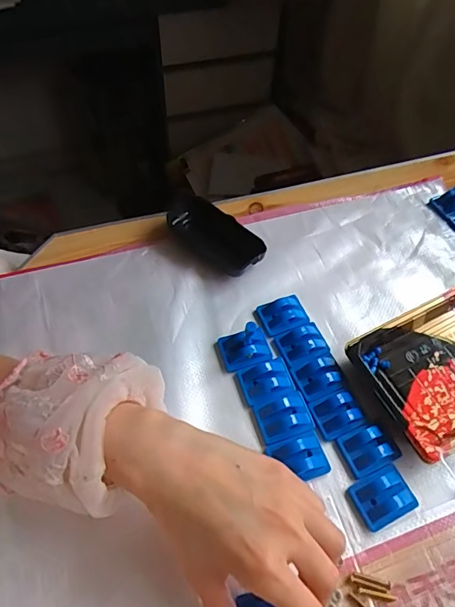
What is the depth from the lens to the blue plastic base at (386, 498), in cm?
33.8
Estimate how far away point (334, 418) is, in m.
0.366
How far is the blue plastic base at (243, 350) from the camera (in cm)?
39.5
